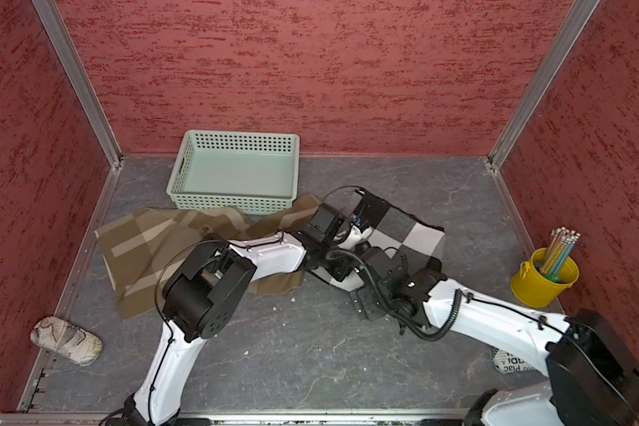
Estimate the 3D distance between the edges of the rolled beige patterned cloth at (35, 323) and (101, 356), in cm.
16.9
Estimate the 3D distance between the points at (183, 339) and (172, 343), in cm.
2.6
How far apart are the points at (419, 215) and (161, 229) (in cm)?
69.2
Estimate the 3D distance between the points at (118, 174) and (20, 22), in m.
0.495
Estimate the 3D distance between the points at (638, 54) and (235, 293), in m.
0.881
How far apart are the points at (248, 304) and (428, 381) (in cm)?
41.9
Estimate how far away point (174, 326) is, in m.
0.580
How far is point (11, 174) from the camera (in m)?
0.810
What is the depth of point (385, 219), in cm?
107.5
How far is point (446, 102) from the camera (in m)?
1.108
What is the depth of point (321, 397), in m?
0.810
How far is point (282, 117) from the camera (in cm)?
114.7
